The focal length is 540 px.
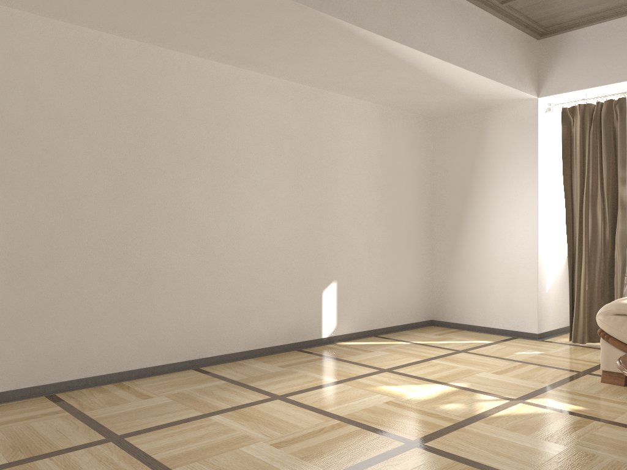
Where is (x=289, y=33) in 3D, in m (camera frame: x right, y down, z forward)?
(-0.15, -1.32, 3.56)

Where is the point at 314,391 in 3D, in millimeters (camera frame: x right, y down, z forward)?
(6, 977, 3378)

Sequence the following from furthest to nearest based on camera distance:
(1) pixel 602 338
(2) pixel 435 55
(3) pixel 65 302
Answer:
(2) pixel 435 55
(1) pixel 602 338
(3) pixel 65 302

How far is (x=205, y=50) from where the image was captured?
3889 mm

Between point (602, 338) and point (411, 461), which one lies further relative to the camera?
point (602, 338)

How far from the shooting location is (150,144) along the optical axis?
377 centimetres

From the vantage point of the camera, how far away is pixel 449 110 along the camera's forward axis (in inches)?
223

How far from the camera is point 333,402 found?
3151mm

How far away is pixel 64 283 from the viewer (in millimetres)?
3381

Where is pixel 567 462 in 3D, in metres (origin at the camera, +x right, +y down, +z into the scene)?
(1.08, 0.97, 2.31)

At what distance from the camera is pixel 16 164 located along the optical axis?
3198 mm

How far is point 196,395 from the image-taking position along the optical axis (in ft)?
10.8

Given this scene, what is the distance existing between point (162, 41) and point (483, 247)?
3.64 metres

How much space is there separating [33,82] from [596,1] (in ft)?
14.0

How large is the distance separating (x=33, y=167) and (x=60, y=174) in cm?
15

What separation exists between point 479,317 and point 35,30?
4.61 m

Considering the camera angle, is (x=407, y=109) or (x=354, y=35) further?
(x=407, y=109)

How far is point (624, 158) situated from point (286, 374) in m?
3.44

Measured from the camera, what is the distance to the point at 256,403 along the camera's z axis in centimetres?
313

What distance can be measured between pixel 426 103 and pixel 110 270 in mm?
3419

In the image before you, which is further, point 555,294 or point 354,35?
point 555,294

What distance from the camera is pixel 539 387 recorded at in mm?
3493

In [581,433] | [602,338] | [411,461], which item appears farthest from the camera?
[602,338]
